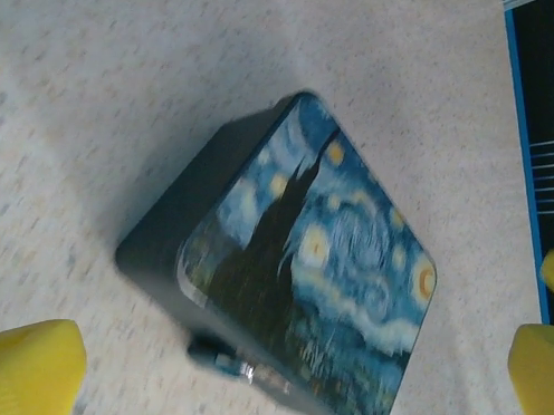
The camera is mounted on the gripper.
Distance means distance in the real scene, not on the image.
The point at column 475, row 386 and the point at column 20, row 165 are 49.9 centimeters apart.
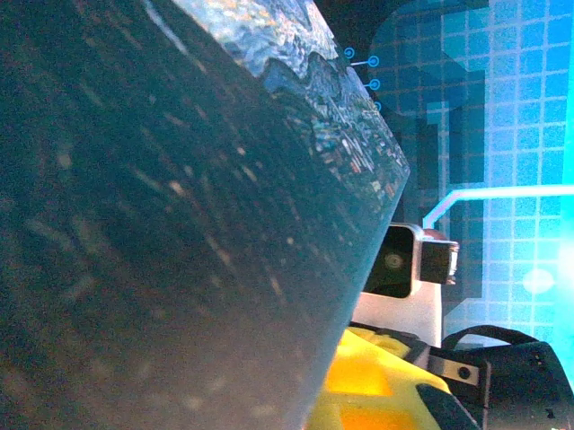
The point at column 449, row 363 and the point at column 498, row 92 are 50.5 centimeters apart.
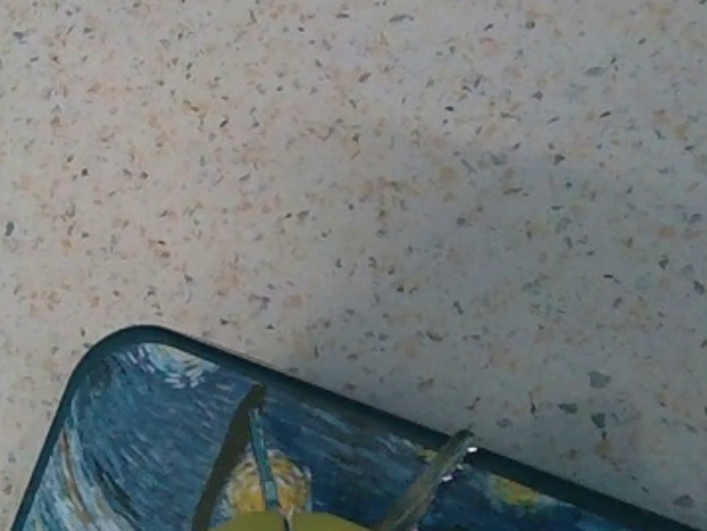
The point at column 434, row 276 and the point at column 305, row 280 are 3.3 centimeters apart.
